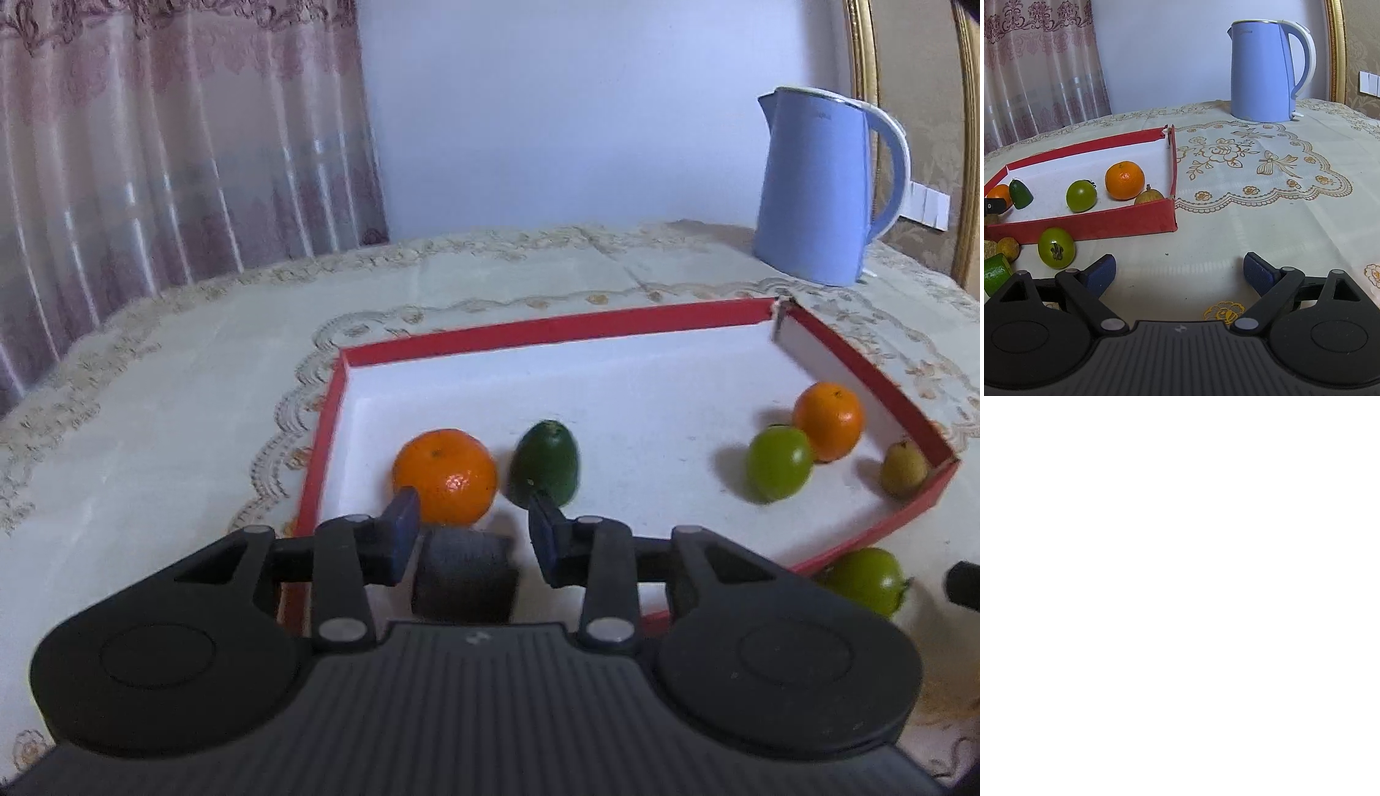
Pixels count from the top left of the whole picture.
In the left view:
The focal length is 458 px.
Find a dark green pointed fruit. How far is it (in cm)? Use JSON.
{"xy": [544, 463], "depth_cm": 17.8}
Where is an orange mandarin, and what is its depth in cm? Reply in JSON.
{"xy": [445, 477], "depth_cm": 17.0}
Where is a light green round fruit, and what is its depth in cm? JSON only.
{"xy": [777, 463], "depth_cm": 16.7}
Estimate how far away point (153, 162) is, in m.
0.613
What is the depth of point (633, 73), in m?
0.833
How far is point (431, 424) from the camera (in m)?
0.247
